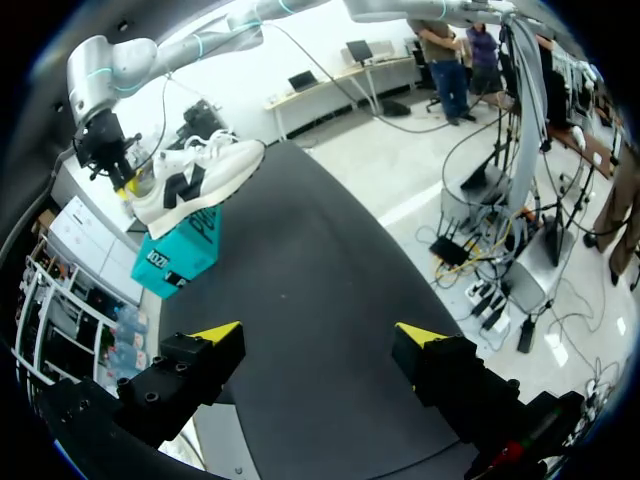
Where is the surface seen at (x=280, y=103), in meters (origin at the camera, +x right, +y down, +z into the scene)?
(-0.477, -1.752, 2.154)

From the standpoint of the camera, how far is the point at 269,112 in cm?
260.1

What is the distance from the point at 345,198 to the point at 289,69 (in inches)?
118.07

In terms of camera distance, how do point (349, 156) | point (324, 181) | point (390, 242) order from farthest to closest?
point (349, 156) → point (324, 181) → point (390, 242)

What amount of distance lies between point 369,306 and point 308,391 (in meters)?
0.167

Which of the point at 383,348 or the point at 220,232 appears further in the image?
the point at 220,232

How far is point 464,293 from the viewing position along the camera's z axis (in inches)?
31.36

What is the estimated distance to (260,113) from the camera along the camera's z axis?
2561 mm

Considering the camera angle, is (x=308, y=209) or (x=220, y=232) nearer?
(x=308, y=209)

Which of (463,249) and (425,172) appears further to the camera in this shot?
(425,172)

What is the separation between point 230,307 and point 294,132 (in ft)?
10.604

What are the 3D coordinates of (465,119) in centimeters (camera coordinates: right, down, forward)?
(182.2, -156.8, 180.5)

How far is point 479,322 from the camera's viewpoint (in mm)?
689

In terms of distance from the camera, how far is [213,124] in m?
2.147

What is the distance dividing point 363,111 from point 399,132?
1.192 metres

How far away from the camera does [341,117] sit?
2999 millimetres

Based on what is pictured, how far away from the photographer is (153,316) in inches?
73.29

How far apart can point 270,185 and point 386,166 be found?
142.0 cm

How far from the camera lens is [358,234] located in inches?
16.36

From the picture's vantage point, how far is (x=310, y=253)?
1.426 feet

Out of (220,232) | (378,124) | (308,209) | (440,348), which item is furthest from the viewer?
(378,124)

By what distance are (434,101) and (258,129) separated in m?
2.618

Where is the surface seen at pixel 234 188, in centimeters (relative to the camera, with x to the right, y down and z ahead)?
(-14.6, -9.8, 33.4)
